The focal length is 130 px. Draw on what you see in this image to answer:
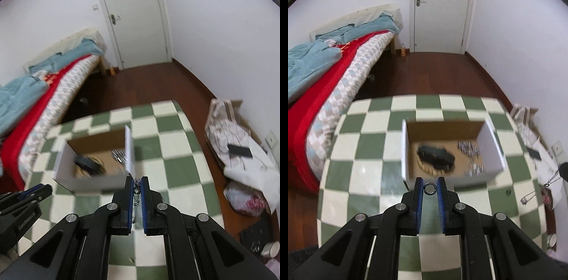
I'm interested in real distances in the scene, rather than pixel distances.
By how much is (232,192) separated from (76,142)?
71.6cm

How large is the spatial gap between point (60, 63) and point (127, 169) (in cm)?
198.5

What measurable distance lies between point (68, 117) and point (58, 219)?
1.323 metres

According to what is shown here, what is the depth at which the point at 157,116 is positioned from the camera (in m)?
0.414

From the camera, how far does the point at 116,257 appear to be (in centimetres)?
17.9

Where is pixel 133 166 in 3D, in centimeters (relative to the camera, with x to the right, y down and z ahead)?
(-1.3, 5.7, 28.2)

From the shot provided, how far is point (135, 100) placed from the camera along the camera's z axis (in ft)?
4.281

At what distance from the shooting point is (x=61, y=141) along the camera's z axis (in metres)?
0.422

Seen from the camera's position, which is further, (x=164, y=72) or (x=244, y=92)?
(x=164, y=72)

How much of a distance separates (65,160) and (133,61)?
216.7cm

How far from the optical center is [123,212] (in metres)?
0.069

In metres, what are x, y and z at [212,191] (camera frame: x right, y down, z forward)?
(0.154, 0.108, 0.238)

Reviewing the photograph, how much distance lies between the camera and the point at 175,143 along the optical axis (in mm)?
336

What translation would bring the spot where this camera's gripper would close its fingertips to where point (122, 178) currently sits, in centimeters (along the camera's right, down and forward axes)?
(-3.2, 3.0, 11.6)

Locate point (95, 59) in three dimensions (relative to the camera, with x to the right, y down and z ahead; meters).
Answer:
(-0.559, -1.039, 1.411)

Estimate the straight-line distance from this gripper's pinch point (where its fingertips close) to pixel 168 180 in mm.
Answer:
167

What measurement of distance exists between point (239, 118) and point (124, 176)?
815 millimetres

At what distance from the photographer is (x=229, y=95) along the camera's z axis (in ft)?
2.641

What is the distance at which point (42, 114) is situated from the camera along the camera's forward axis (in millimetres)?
575

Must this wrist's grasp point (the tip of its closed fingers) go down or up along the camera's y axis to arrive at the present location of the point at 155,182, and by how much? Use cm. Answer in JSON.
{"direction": "down", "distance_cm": 4.9}

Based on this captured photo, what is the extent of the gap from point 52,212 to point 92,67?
148.8cm

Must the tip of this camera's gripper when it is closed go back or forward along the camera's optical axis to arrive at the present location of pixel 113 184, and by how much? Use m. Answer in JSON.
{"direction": "forward", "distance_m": 0.136}

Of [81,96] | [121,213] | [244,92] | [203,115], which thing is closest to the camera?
[121,213]

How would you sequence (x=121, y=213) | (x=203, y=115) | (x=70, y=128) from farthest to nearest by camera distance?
(x=203, y=115)
(x=70, y=128)
(x=121, y=213)

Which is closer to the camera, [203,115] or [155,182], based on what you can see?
[155,182]

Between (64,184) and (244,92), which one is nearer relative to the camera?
(64,184)

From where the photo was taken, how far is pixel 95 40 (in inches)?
58.97
